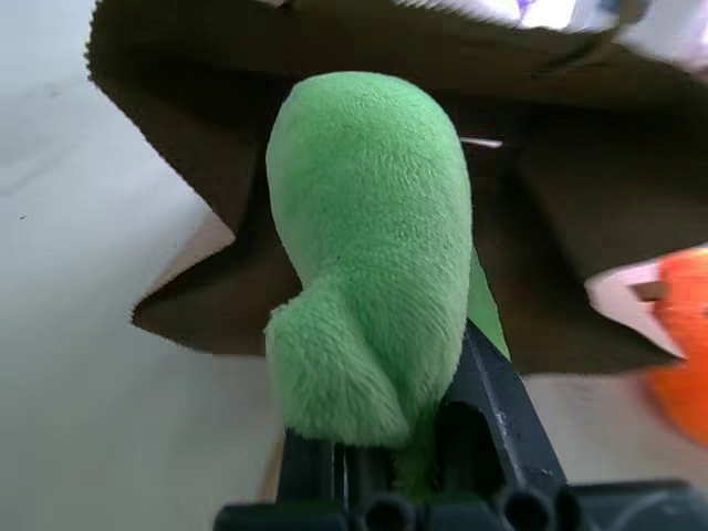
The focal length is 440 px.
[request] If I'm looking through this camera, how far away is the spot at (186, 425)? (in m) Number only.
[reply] 0.178
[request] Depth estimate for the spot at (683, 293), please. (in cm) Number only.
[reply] 18.5
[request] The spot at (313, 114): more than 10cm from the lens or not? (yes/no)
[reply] No.
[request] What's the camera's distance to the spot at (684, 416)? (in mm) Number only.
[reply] 176
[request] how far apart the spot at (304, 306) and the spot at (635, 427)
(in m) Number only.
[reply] 0.199
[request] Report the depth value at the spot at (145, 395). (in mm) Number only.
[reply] 185
